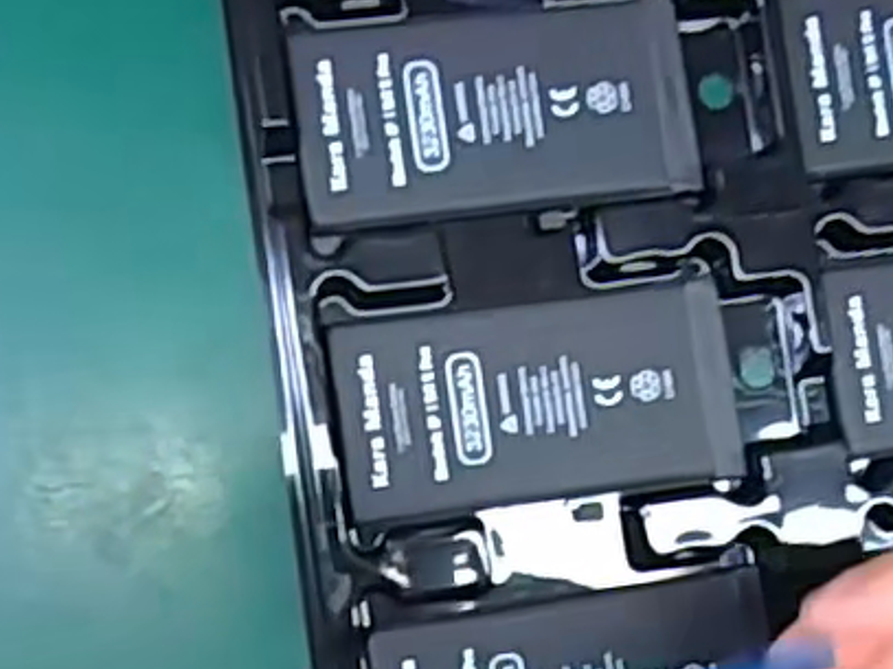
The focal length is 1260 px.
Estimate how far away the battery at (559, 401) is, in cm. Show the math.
Opposite edges: (334, 424), (730, 368)
Physical size ≈ 8.5 cm
Size in pixels = √((730 - 334)² + (424 - 368)²) = 400 px
Distance from the camera = focal length × physical size / size in pixels = 1260 × 8.5 / 400 = 26.8 cm
